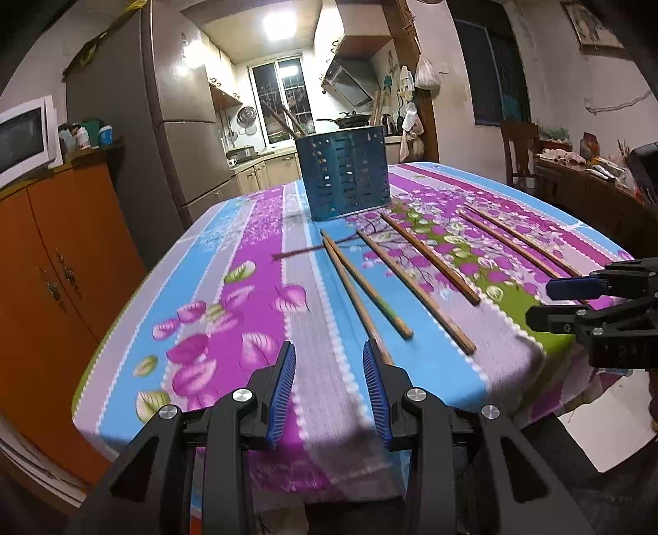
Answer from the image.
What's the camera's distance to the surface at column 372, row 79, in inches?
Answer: 71.8 in.
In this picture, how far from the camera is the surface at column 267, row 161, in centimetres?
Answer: 293.4 cm.
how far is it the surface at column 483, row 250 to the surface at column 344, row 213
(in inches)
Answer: 9.0 in.
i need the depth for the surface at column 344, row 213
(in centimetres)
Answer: 40.4 cm.
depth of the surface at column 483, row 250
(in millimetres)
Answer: 252 mm.
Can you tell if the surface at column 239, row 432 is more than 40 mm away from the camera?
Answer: Yes.
